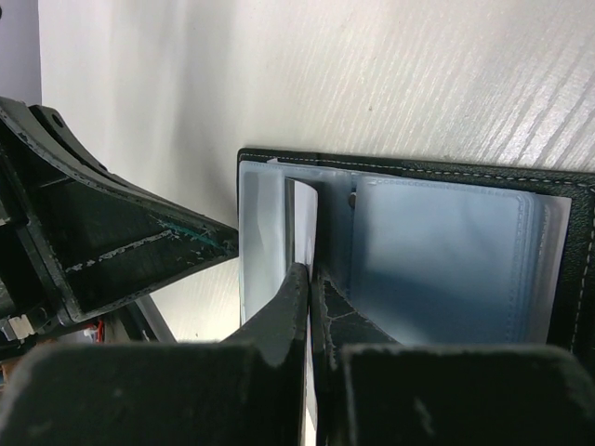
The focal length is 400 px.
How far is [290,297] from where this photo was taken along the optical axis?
0.105 meters

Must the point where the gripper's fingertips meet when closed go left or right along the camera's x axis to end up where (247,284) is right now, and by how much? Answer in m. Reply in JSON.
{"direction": "left", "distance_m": 0.030}

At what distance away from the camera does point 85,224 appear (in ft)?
0.608

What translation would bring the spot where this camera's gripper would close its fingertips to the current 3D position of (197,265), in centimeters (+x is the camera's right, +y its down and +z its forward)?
(-5.4, 0.4, 5.2)

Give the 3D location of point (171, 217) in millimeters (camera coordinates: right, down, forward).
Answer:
(-60, -2, 194)

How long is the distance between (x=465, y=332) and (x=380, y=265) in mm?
35

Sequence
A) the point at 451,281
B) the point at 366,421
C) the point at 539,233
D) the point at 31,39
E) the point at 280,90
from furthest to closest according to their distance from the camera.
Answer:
the point at 31,39, the point at 280,90, the point at 451,281, the point at 539,233, the point at 366,421

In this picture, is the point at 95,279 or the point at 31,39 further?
the point at 31,39

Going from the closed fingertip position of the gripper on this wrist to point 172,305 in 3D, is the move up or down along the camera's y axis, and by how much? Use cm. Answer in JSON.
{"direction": "down", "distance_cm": 4.4}

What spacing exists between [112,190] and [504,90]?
0.525ft

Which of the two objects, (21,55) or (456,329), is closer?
(456,329)

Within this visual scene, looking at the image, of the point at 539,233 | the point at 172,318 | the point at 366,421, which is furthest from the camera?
the point at 172,318

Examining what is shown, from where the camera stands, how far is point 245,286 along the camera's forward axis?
20.2 centimetres

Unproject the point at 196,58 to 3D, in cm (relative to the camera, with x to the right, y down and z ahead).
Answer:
(-5.6, -9.2, 22.6)

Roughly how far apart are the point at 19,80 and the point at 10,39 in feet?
0.165

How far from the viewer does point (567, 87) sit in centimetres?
9.4

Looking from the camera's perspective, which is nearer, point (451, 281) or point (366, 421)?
point (366, 421)

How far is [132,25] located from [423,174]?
25.6 centimetres

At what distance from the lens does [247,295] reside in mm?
203

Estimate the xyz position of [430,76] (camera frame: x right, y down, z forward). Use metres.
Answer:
(0.041, -0.045, 0.121)

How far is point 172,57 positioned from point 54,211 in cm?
12.0

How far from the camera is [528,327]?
4.11 inches

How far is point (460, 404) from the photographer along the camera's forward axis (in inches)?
1.18

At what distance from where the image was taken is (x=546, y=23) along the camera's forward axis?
0.315 ft

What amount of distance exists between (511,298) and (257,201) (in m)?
0.117

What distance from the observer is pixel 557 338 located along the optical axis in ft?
0.326

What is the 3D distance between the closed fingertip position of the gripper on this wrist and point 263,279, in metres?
0.052
